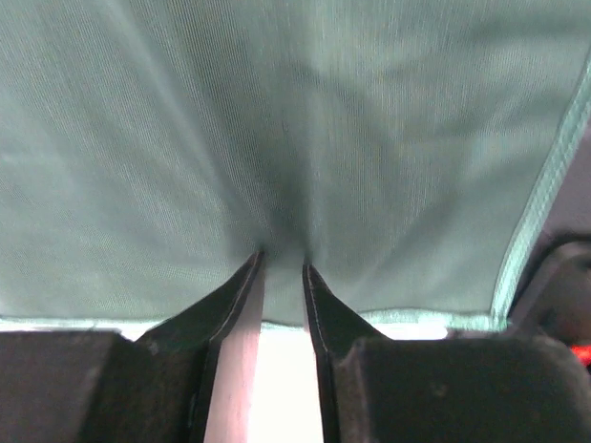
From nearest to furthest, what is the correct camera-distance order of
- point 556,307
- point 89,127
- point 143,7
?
point 143,7, point 89,127, point 556,307

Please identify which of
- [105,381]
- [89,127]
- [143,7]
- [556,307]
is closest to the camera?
[105,381]

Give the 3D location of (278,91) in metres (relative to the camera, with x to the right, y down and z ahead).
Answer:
(-0.005, -0.037, 0.107)

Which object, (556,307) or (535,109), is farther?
(556,307)

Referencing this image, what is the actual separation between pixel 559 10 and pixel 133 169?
130 mm

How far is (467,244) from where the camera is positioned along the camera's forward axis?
14.4 cm

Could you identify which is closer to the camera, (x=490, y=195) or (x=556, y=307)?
(x=490, y=195)

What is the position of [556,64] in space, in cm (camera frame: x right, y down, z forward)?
(7.3, -4.4, 10.3)

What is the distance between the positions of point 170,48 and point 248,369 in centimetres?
9.0

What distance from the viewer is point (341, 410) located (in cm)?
5.0

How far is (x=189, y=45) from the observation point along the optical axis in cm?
9.9

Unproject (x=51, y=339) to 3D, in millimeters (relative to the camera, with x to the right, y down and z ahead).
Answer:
(-23, 11, 34)

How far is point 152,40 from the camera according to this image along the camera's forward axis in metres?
0.098

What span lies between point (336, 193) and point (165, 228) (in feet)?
0.211

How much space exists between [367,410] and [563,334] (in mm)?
194

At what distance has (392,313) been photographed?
17.0 cm

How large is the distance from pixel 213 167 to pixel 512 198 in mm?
105

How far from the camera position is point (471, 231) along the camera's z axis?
5.51 inches

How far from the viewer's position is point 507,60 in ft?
0.334

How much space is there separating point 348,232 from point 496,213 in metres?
0.055

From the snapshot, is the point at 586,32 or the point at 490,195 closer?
the point at 586,32

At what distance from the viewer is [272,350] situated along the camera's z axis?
0.607 ft

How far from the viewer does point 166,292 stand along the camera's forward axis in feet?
0.524
